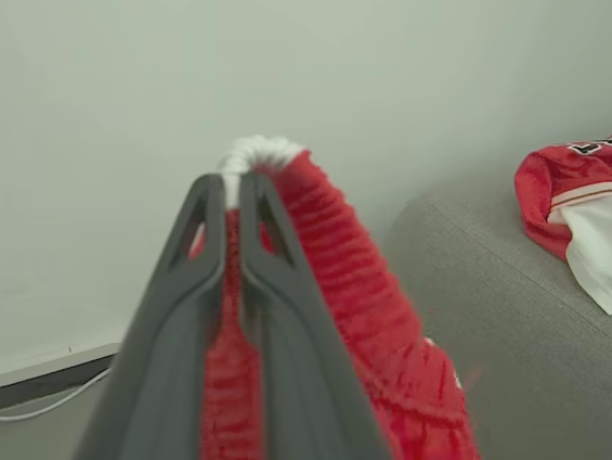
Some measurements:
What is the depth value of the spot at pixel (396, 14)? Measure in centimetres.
approx. 66.9 centimetres

